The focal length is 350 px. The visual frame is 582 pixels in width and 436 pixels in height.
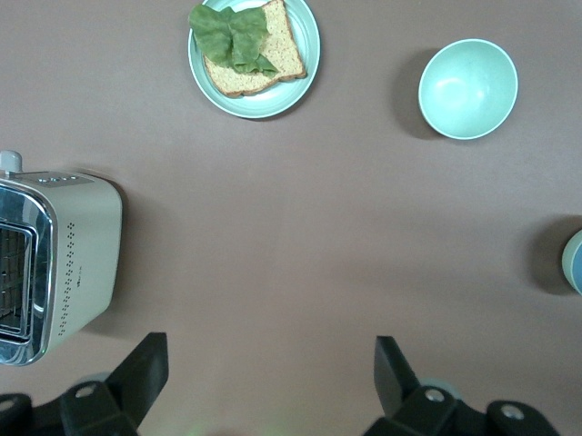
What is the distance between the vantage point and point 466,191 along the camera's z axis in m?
0.57

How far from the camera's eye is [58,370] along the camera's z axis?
2.212 feet

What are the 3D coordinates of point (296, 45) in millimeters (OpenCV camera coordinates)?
(5, -266, 529)

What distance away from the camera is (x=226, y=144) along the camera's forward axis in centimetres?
57.9

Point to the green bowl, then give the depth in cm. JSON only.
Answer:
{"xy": [466, 88], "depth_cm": 52.9}

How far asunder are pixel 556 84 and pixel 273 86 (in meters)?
0.43

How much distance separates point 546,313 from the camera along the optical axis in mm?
594

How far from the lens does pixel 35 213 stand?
1.408 ft

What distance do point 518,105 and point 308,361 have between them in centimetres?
54.7

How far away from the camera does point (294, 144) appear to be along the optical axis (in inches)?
22.52

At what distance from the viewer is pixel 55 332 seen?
0.48 m

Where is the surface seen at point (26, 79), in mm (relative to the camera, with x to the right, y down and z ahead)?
(-441, -236, 577)

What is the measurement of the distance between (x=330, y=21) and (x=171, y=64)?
25.9cm

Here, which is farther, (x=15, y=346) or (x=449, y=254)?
(x=449, y=254)

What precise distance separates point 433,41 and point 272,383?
640 millimetres

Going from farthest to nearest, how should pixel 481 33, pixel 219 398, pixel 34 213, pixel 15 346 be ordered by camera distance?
pixel 219 398 > pixel 481 33 > pixel 15 346 > pixel 34 213

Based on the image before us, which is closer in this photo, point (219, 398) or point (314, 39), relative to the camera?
point (314, 39)

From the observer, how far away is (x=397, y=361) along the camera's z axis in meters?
0.13
